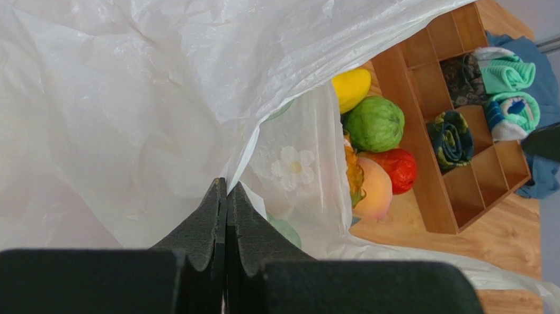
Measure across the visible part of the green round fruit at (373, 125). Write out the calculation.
True size: about 6.8 cm
Edges: (369, 150), (379, 97)
Apparent size = sqrt((379 - 369)^2 + (150 - 97)^2) = 54 px
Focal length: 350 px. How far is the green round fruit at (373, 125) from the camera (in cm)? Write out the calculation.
Distance from the camera = focal length * true size / apparent size = 350 * 6.8 / 54 = 44.1 cm
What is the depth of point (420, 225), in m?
0.539
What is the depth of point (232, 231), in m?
0.092
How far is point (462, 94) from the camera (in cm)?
53.8
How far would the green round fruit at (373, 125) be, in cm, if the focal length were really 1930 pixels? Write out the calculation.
Distance from the camera = focal length * true size / apparent size = 1930 * 6.8 / 54 = 243.0 cm
